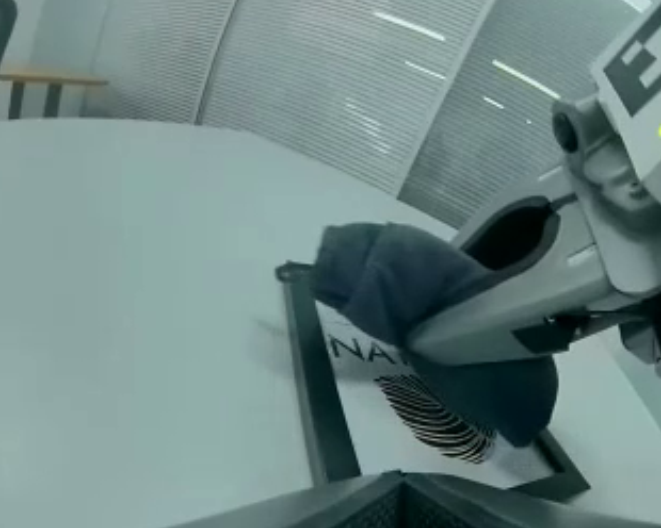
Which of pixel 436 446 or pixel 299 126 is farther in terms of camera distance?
pixel 299 126

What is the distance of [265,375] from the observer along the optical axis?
0.502ft

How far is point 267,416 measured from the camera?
0.429 ft

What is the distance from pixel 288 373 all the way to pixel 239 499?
0.233ft

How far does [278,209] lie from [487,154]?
1195 millimetres

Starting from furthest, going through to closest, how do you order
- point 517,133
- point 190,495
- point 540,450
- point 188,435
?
point 517,133 → point 540,450 → point 188,435 → point 190,495

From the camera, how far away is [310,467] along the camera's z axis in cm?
11.3

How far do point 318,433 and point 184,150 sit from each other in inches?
21.51

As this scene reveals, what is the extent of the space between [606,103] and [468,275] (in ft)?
0.30

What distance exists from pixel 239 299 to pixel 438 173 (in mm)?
1339

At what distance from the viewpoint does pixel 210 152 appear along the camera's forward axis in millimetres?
581

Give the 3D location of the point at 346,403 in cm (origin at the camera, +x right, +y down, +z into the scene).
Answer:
(0.6, 6.5, 14.3)

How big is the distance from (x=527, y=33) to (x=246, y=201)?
1.45 m

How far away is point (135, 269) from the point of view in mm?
197

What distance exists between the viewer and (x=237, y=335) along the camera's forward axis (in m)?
0.17

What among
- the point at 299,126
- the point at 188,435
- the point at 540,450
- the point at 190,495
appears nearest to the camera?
the point at 190,495

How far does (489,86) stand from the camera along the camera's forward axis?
1.20 metres

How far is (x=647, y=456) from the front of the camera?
17.5 centimetres

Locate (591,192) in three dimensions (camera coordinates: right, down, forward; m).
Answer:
(0.100, -0.033, 0.103)

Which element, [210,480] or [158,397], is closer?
[210,480]

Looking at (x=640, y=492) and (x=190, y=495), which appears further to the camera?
(x=640, y=492)

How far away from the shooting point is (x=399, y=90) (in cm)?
133.7

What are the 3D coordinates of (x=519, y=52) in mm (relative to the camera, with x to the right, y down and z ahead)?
(731, -930, 1121)
